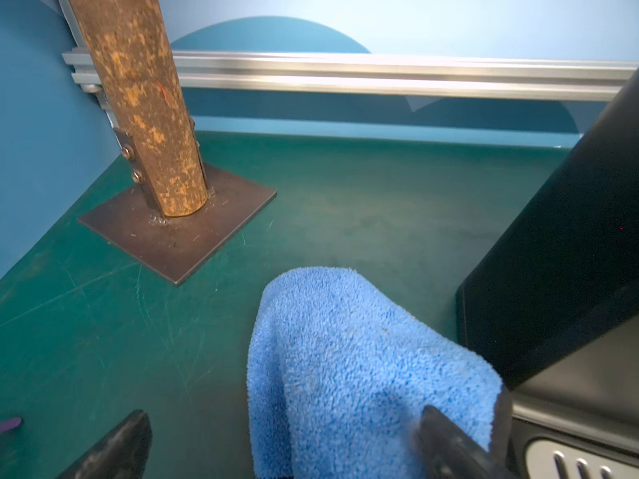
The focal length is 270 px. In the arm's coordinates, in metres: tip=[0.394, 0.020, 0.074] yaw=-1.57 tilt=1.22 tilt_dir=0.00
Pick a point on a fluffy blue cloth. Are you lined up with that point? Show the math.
Fluffy blue cloth: pixel (352, 353)
Where the gripper would land if it went straight down: (286, 437)
Offset right in the image ≈ 0.025 m
Offset up in the image ≈ 0.012 m
Image right, in the arm's axes = (cos(yaw), sin(yaw)) = (cos(-1.57), sin(-1.57)) = (0.001, -1.000)
Image up, in the arm's axes = (-sin(yaw), cos(yaw)) = (1.000, 0.001)
Move = offset right * image right + offset up * image up = 0.025 * (0.001, -1.000) + 0.012 * (1.000, 0.001) = (0.012, -0.025) m
Target = tip + move = (0.394, 0.020) + (0.012, -0.025) = (0.406, -0.005) m
Distance to move = sqrt(0.012^2 + (-0.025)^2) = 0.028 m
Lined up (within 0.02 m)? 0.028 >= 0.02, so no
